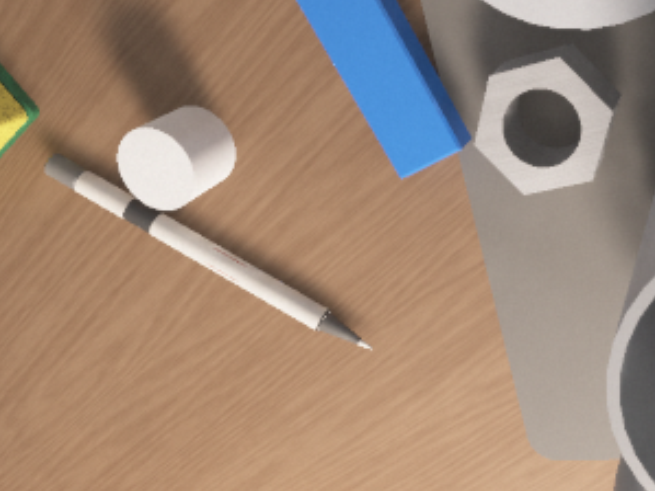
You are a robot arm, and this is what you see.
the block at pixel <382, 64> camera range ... 0.283 m
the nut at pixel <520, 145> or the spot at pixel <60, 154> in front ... the nut at pixel <520, 145>
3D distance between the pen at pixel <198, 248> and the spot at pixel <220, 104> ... 0.057 m
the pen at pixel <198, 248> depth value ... 0.352 m
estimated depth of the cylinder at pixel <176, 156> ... 0.314 m
